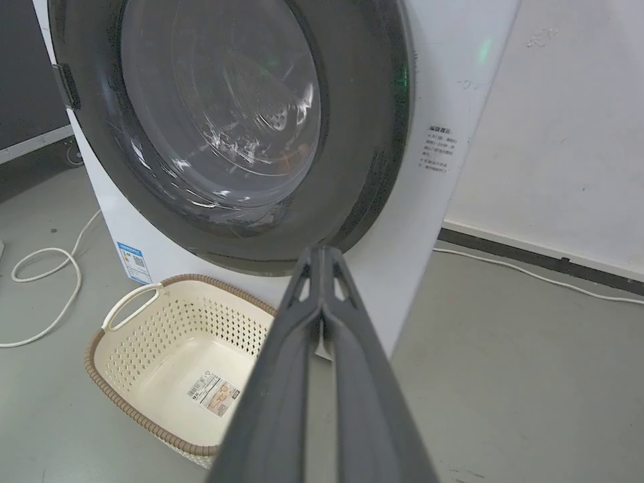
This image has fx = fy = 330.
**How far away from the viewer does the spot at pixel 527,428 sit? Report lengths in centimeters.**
58.8

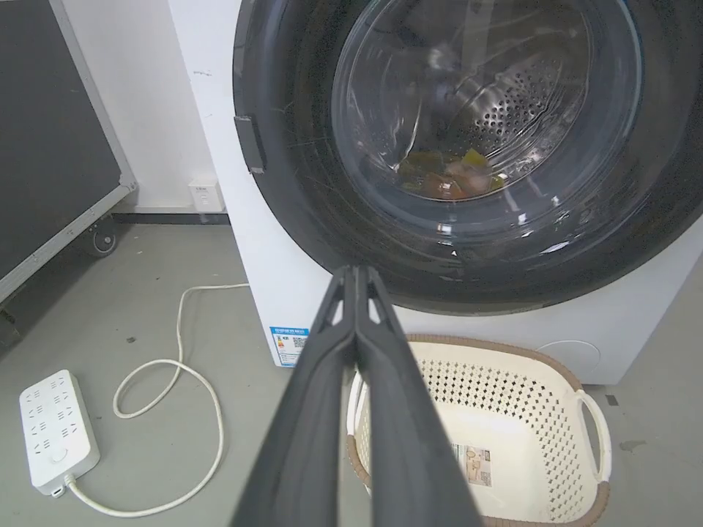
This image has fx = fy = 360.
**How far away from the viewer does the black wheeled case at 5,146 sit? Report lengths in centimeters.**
74.6

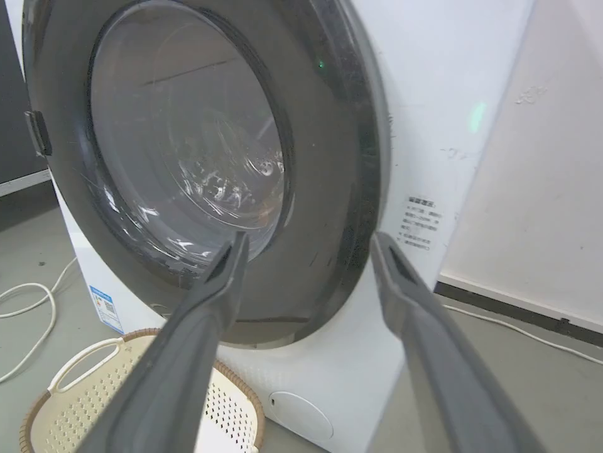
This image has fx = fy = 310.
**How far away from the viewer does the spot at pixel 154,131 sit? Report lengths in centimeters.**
40.1

